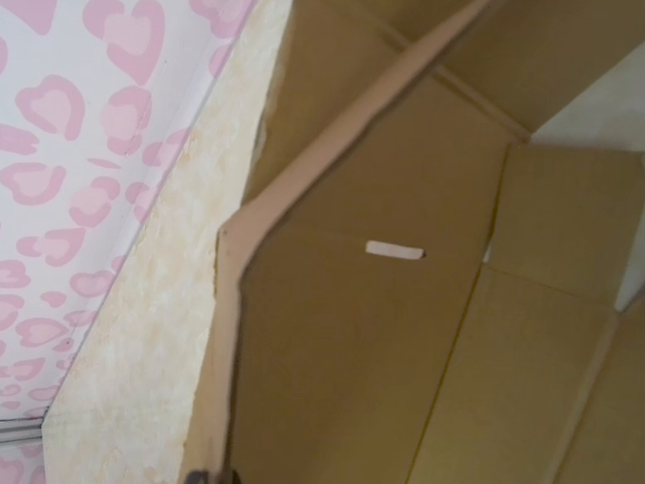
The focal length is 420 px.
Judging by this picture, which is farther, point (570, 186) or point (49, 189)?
point (49, 189)

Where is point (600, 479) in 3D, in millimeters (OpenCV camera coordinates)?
(95, 81, 181)

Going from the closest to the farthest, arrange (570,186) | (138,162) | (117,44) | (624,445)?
(624,445)
(570,186)
(117,44)
(138,162)

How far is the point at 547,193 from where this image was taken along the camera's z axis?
8.00 inches

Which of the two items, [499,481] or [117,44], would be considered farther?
[117,44]

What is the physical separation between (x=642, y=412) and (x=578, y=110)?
0.355 feet

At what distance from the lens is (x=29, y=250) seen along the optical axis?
442 mm

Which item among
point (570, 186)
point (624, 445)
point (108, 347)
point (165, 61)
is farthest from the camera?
point (108, 347)

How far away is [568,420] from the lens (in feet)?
0.622

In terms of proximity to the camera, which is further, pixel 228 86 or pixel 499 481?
pixel 228 86

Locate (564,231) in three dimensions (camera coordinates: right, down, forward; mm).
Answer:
(91, -3, 199)

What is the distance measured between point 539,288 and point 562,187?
3.9cm

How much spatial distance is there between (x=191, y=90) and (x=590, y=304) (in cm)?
36.0

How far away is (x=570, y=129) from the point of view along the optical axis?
206 millimetres

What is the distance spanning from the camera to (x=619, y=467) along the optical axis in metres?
0.179

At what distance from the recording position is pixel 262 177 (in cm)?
10.1

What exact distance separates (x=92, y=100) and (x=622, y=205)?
0.388 metres

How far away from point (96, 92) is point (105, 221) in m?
0.162

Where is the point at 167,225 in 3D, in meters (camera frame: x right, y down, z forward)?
(-0.164, -0.017, 0.422)

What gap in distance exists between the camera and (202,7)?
36.9 cm

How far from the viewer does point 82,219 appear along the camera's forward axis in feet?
1.485

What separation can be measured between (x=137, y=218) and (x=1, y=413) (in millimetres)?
502

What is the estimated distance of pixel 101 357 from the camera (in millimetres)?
503
